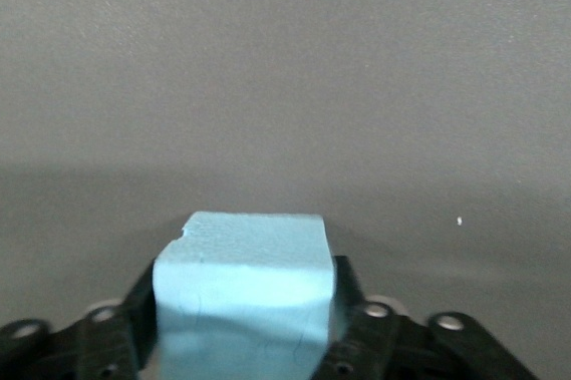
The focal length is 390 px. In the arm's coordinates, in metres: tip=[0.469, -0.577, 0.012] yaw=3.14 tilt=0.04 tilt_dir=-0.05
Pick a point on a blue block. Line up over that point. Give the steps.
Blue block: at (242, 299)
Where the gripper would land: (251, 290)
Error right in the image ≈ 0.001 m
Error up in the image ≈ 0.015 m (measured parallel to the ground, though from here the point appears below the landing spot)
Image right, in the arm's axes = (cos(yaw), sin(yaw)) = (cos(3.14), sin(3.14)) = (-1.000, 0.002)
Image up, in the arm's axes = (-sin(yaw), cos(yaw)) = (-0.002, -1.000)
Move = error right × image right + error up × image up = 0.001 × (-1.000, 0.002) + 0.015 × (-0.002, -1.000) = (-0.001, -0.015) m
New position = tip + move = (0.469, -0.577) + (-0.001, -0.015) = (0.468, -0.592) m
Length of the move = √((-0.001)² + (-0.015)²) = 0.015 m
Lined up before moving (within 0.02 m)? 0.015 < 0.02, so yes
